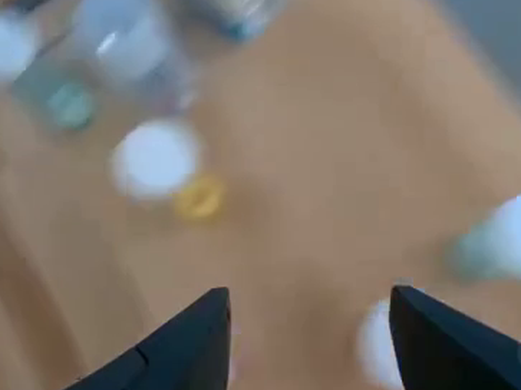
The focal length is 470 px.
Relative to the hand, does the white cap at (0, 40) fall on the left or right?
Left.

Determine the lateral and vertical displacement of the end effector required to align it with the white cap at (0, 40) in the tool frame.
Left: 117 millimeters and up: 61 millimeters.

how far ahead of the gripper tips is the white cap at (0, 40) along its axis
Around 97 millimeters.

